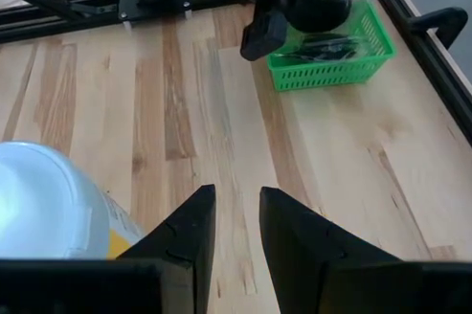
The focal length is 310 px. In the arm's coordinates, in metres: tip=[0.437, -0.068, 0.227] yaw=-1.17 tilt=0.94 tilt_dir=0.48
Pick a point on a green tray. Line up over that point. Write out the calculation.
Green tray: pixel (321, 74)
Going straight down, the gripper lands at: (245, 291)
Offset right in the image ≈ 0.114 m
Offset up in the image ≈ 0.246 m
Image right, in the arm's axes = (cos(yaw), sin(yaw)) = (cos(-1.17), sin(-1.17)) = (0.390, -0.921)
Image up, in the arm's axes = (-sin(yaw), cos(yaw)) = (0.921, 0.390)
Move = offset right · image right + offset up · image up = 0.114 · (0.390, -0.921) + 0.246 · (0.921, 0.390) = (0.271, -0.009) m
Goal = tip + move = (0.437, -0.068) + (0.271, -0.009) = (0.708, -0.077) m
Distance to move = √(0.271² + (-0.009)²) = 0.271 m
Lined up before the move (within 0.02 m)? 0.271 ≥ 0.02, so no
